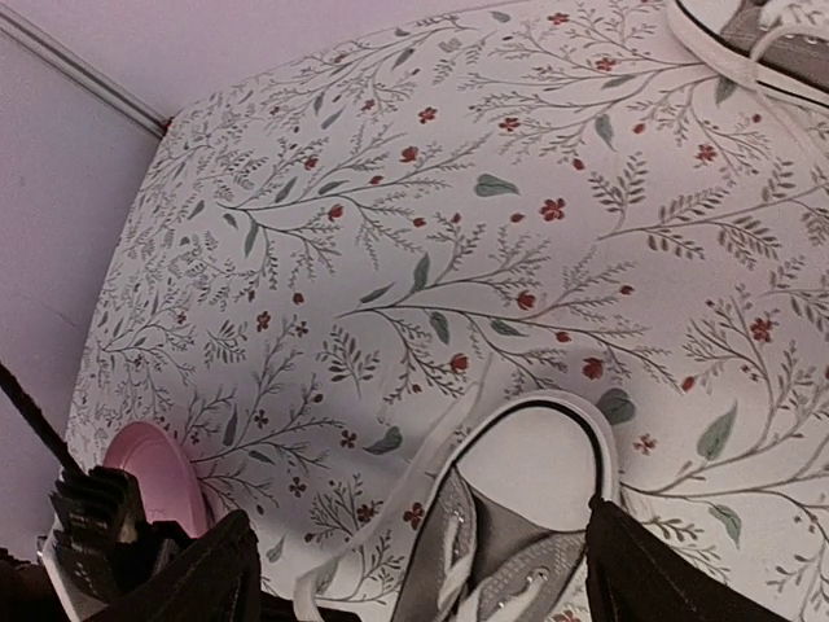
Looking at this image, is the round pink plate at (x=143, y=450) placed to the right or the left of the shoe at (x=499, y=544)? left
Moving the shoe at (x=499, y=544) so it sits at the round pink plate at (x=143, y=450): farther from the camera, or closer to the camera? farther
